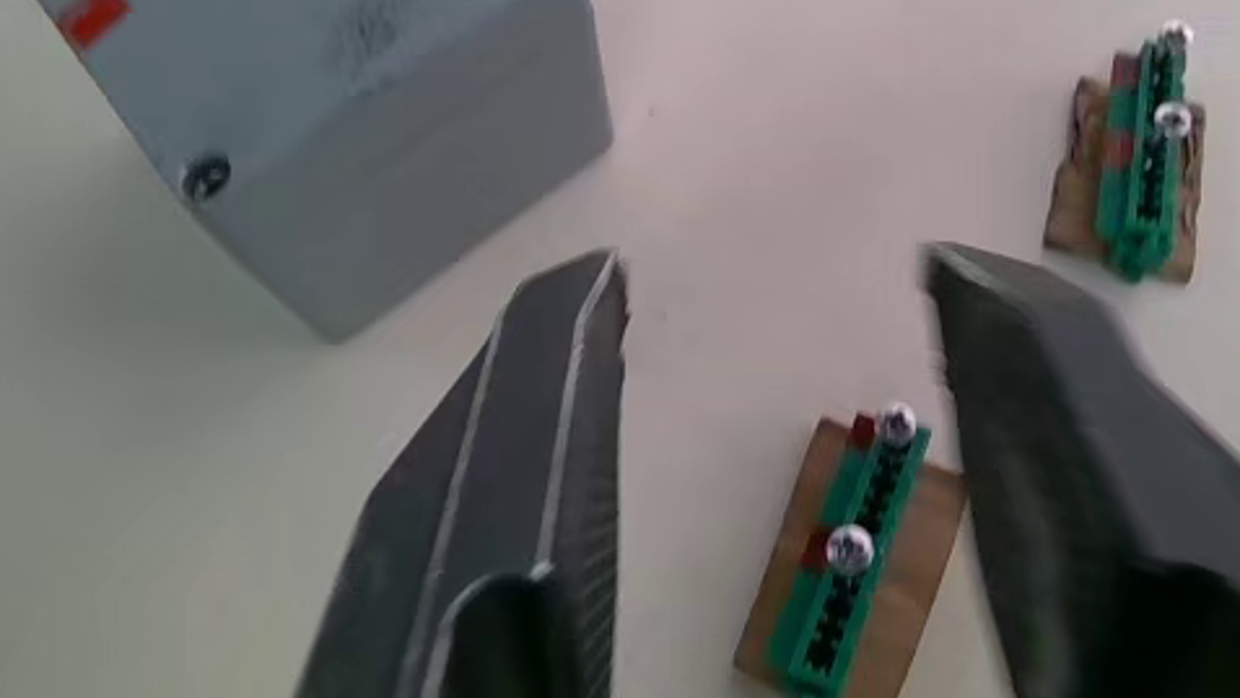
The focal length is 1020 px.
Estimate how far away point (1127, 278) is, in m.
0.187
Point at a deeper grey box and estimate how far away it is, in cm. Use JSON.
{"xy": [330, 24], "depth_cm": 16.1}
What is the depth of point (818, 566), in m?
0.162
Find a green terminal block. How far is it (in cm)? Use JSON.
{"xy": [815, 642], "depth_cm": 15.6}
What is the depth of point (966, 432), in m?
0.089
